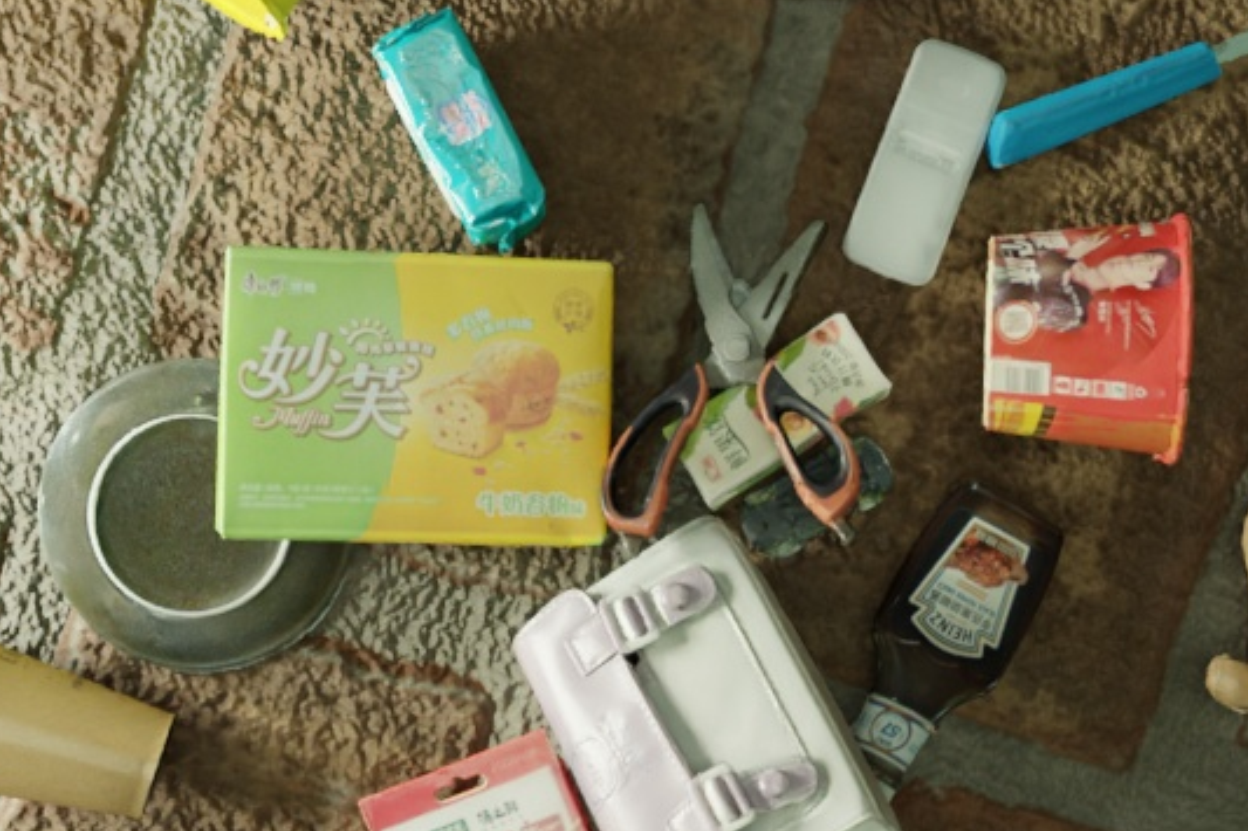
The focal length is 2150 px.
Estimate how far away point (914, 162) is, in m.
1.213
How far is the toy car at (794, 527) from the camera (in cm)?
122.0
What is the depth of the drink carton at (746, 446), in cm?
121.0
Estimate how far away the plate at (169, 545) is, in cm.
120.3
